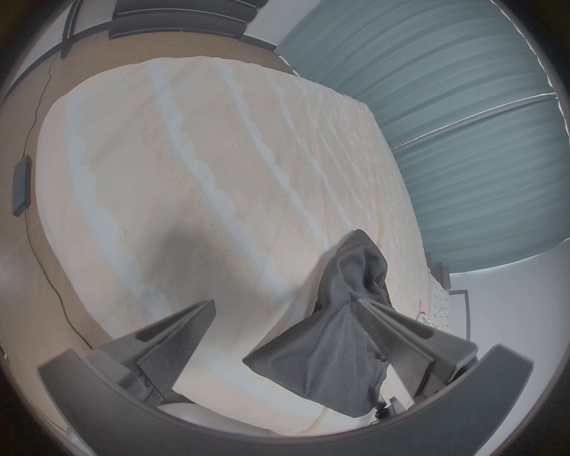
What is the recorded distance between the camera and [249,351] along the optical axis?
99 millimetres

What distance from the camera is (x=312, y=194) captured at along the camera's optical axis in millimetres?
180

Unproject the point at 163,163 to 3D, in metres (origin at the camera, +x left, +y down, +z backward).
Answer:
(0.084, -0.045, -0.086)

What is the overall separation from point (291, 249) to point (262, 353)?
92 mm

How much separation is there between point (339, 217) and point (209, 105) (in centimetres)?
20.0

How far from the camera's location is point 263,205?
0.438ft

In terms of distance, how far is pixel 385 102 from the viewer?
978mm

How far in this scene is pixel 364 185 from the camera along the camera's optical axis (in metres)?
0.30

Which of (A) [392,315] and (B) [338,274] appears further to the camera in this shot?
(B) [338,274]

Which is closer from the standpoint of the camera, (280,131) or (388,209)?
(280,131)

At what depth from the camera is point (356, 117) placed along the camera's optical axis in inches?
17.90

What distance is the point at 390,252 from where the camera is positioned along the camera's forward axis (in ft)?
1.10

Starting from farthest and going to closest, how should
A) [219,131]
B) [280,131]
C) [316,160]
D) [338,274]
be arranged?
[316,160] → [280,131] → [338,274] → [219,131]

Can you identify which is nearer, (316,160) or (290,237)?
(290,237)

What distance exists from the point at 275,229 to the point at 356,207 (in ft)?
0.58

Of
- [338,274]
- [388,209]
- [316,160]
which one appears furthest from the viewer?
[388,209]

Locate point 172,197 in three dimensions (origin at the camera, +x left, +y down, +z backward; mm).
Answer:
(74, -21, -89)

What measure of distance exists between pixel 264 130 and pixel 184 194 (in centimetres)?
11.2

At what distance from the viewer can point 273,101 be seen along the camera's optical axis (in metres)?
0.17

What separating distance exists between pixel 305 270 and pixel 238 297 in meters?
0.07

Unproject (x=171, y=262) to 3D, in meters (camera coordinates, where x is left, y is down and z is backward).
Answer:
(0.071, 0.022, -0.083)

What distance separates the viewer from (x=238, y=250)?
11.2 cm

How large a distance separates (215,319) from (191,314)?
0.03m
